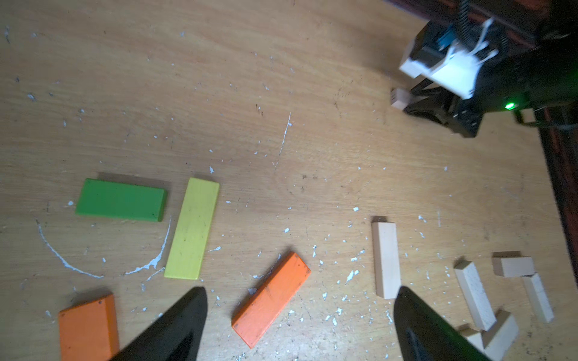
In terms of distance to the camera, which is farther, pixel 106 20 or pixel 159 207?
pixel 106 20

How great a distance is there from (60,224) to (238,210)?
149 mm

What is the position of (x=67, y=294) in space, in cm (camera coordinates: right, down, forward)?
(-18.9, 8.7, 16.7)

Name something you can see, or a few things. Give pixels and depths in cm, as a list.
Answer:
- slanted orange plank [270, 299]: 20.9 cm

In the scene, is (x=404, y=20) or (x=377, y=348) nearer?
(x=377, y=348)

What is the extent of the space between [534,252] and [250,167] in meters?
0.581

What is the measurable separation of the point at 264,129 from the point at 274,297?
0.181 m

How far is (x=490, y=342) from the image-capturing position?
1.007ft

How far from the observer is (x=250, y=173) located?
241 millimetres

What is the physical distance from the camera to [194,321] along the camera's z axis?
0.279ft

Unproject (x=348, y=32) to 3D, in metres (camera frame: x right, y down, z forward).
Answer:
(0.090, -0.242, 0.348)

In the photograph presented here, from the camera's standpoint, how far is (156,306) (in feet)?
0.610

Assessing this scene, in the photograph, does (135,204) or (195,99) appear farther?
(195,99)

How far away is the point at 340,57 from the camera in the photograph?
33.0 cm

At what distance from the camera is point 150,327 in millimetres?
68

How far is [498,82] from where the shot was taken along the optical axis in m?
0.226

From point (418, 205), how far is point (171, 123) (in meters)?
0.360

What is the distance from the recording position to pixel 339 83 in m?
0.318
